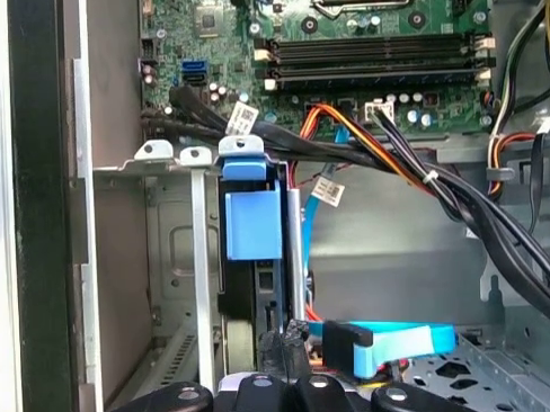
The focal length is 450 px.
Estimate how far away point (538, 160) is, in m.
0.24
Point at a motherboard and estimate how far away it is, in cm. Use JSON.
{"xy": [283, 7], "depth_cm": 31.4}
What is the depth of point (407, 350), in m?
0.13
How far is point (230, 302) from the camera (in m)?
0.18
